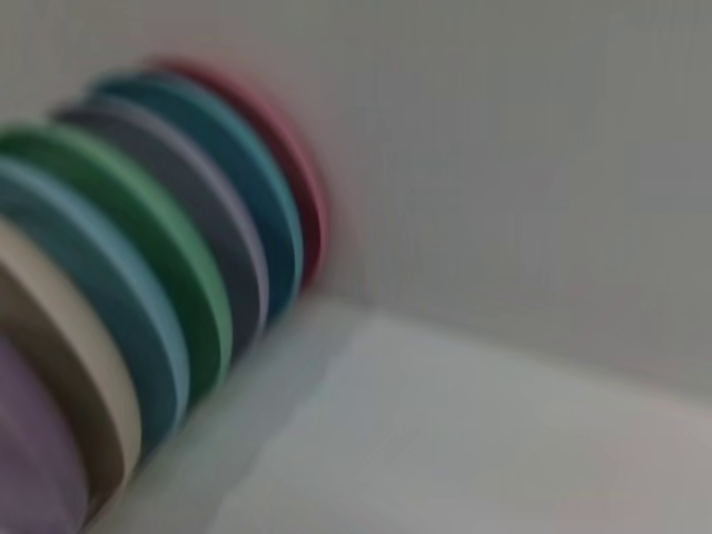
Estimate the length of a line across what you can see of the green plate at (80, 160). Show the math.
Real size ≈ 15.2 cm
Edge pixels: (49, 126), (228, 361)
Size in the image = √((228 − 49)² + (361 − 126)²) = 295 px
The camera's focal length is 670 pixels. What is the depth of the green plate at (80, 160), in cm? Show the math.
Distance from the camera = focal length × real size / size in the image = 670 × 15.2 / 295 = 34.5 cm
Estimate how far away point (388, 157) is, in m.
0.398
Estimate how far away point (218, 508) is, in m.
0.374
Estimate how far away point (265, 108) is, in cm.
40.3
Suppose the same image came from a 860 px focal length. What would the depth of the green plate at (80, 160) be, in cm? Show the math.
Distance from the camera = focal length × real size / size in the image = 860 × 15.2 / 295 = 44.3 cm
